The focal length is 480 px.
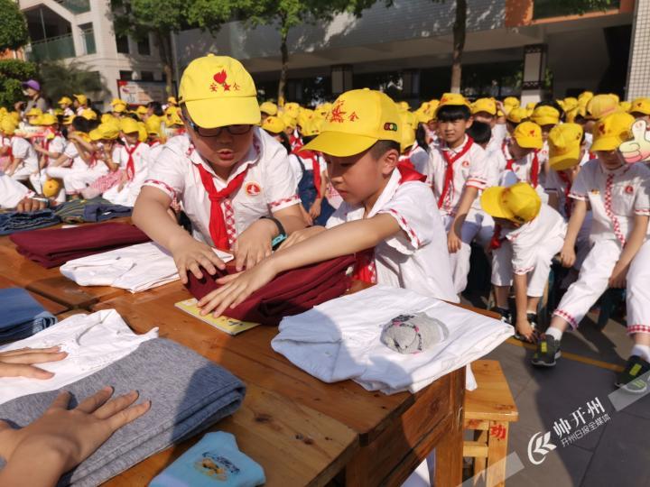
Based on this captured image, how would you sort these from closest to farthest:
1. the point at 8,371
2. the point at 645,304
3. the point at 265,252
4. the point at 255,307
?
the point at 8,371, the point at 255,307, the point at 265,252, the point at 645,304

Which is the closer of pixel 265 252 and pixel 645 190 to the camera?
pixel 265 252

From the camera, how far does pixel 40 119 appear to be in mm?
9102

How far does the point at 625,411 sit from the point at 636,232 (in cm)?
128

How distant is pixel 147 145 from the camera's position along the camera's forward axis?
6.19 m

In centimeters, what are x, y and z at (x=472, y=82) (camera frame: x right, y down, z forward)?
(640, -699, 2077)

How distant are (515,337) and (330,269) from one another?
2808 millimetres

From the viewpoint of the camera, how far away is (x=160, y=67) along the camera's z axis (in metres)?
27.0

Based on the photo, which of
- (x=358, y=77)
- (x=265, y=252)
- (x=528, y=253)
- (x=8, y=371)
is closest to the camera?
(x=8, y=371)

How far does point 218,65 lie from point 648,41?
12.7 metres

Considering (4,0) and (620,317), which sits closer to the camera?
(620,317)

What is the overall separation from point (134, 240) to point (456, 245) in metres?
2.82

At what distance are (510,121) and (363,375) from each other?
20.4 ft

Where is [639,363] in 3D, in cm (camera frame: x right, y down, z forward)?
(193, 74, 294)

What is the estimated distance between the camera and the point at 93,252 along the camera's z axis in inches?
81.7

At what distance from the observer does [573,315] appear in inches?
135

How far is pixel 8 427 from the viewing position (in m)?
0.84

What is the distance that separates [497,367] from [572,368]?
4.85 feet

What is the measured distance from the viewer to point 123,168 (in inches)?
241

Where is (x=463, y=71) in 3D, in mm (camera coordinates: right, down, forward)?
(6075, -7539, 21000)

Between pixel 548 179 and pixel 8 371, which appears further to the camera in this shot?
pixel 548 179

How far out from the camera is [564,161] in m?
4.13

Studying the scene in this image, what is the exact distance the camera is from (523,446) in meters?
2.51
